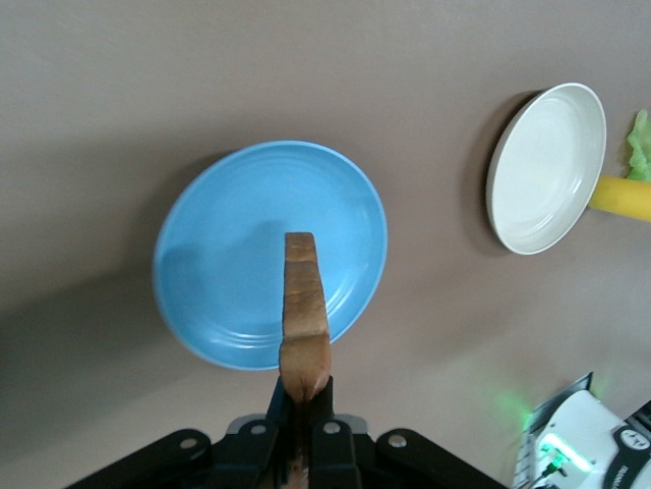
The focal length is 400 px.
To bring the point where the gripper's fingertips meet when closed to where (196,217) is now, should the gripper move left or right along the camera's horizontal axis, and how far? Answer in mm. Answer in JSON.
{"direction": "left", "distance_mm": 88}

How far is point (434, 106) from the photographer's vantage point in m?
0.38

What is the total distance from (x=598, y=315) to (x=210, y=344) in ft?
2.30

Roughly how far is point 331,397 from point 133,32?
250 millimetres

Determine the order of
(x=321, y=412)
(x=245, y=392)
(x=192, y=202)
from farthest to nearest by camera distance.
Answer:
(x=245, y=392)
(x=192, y=202)
(x=321, y=412)

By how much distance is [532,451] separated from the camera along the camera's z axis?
755 millimetres

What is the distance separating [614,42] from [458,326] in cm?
39.5

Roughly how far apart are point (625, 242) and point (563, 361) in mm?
229

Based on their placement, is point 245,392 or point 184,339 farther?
point 245,392

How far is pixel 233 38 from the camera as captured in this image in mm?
275

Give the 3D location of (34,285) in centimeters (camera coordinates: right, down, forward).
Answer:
(-20.1, 2.5, 26.6)

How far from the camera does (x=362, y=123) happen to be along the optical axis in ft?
1.14

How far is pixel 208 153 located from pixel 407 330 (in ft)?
0.99

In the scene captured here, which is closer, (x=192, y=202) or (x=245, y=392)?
(x=192, y=202)

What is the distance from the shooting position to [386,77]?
0.34 metres

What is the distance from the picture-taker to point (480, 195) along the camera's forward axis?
45.0 centimetres

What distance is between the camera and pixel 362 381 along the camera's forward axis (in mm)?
458

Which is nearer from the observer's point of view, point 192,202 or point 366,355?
point 192,202

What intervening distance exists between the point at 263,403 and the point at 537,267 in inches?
16.40

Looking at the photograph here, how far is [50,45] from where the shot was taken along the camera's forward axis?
230 millimetres

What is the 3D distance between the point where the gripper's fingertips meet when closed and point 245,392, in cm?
23.9

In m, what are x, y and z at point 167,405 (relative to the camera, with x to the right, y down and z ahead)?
(-0.142, 0.138, 0.344)

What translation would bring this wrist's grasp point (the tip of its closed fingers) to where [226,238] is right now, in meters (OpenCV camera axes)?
(-0.071, -0.070, 0.150)

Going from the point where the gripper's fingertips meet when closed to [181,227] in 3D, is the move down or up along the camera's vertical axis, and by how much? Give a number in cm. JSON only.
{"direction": "up", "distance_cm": 7.8}

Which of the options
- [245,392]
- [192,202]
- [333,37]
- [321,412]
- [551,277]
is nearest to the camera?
[321,412]

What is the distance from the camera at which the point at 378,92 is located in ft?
1.13

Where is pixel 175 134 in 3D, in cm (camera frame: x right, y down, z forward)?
(-10.8, -8.0, 27.8)
